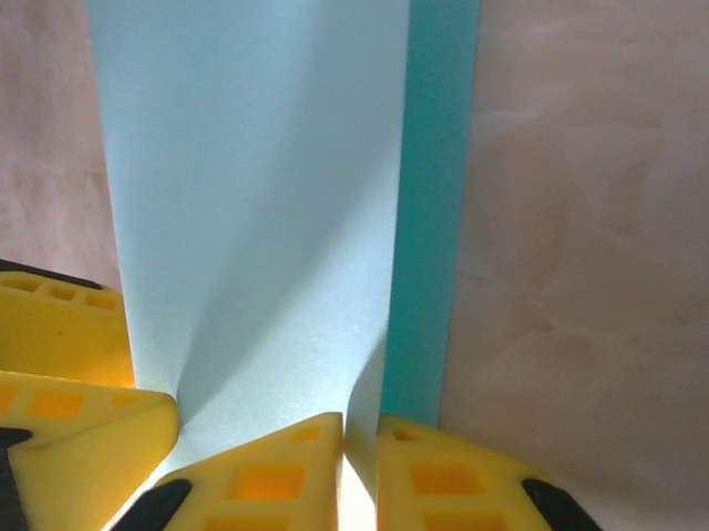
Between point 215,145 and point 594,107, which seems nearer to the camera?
point 594,107

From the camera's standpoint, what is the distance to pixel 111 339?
146 millimetres

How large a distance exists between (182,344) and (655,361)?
107mm

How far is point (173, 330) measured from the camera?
4.70 inches

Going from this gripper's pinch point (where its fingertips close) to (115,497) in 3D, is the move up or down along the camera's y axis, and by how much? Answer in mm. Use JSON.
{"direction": "down", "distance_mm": 18}

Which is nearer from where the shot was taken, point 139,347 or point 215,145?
point 215,145

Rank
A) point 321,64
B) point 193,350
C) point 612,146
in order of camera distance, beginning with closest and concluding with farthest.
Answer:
point 612,146, point 321,64, point 193,350

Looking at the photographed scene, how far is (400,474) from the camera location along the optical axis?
0.07 metres

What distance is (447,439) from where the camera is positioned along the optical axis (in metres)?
0.08

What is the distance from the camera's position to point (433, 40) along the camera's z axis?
2.98 inches

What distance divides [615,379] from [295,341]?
0.208 feet

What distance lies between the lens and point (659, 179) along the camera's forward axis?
0.198ft

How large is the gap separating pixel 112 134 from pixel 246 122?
4.4 cm

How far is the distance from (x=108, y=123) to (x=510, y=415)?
0.12 m

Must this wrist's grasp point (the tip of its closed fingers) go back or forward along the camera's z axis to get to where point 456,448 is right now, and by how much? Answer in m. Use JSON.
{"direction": "back", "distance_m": 0.020}

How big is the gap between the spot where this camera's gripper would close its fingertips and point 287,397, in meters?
0.02

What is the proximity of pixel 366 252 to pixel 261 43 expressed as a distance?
4.8 cm

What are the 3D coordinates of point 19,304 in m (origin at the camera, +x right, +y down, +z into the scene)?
(-0.104, 0.011, 0.134)

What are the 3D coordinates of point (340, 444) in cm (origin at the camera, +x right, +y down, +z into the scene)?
(-0.3, 3.3, 8.3)

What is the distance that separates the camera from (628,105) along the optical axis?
0.200 ft

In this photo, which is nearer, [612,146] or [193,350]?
[612,146]

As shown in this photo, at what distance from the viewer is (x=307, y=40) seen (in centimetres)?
8.4

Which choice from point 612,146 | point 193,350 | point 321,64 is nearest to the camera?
point 612,146

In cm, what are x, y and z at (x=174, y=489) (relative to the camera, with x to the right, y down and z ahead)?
(-2.6, 3.1, 6.2)

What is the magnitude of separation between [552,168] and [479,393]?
0.04 meters

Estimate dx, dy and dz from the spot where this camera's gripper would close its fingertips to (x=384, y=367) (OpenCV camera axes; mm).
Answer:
(6, -14, 2)

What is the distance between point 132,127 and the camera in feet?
0.36
